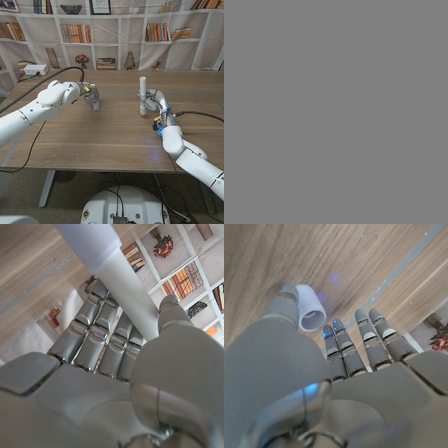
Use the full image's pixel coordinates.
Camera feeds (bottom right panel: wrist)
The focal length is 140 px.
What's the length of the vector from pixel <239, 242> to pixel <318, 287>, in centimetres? 8.6 centimetres.
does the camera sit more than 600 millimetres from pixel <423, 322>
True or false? False.
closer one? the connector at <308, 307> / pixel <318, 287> The connector at <308, 307>.
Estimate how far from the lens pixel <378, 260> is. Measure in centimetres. 19.4 centimetres.
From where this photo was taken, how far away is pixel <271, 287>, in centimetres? 15.6 centimetres.
